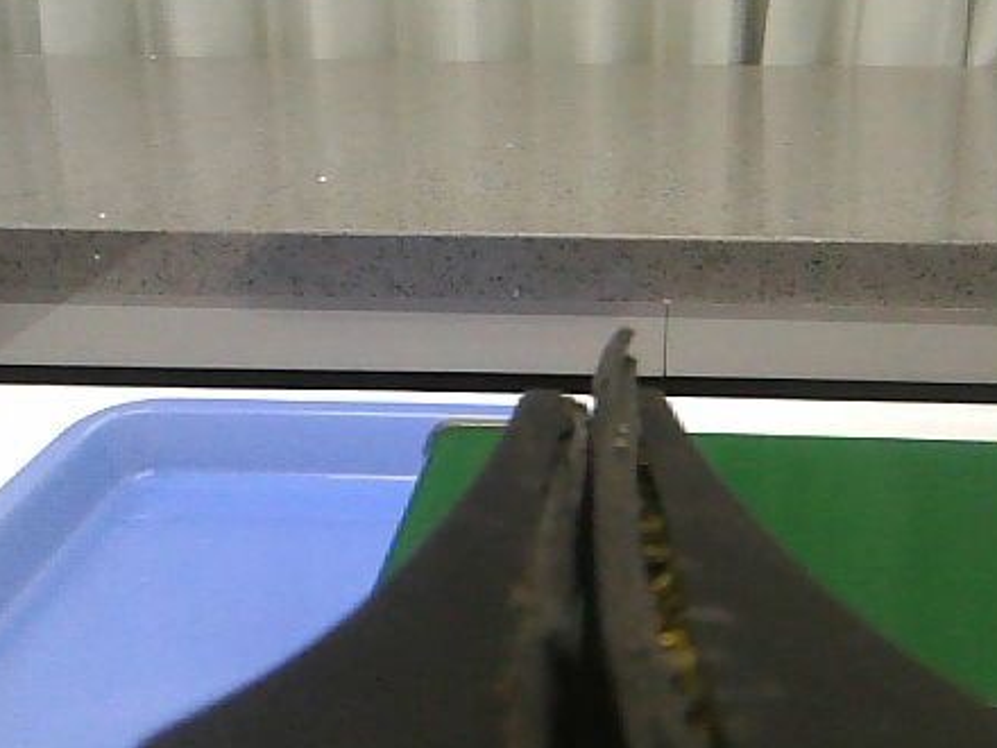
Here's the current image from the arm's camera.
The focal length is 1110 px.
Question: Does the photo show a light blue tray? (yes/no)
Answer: Yes

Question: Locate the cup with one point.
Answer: I can't tell, because I don't see any cup.

